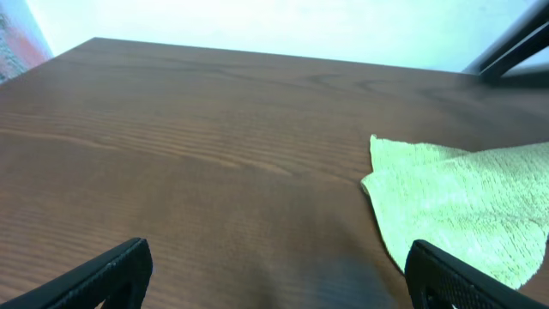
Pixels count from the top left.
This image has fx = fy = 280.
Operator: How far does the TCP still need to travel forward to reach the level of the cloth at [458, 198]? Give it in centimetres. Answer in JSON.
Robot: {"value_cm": 17.5}
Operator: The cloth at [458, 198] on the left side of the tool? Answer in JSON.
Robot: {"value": false}
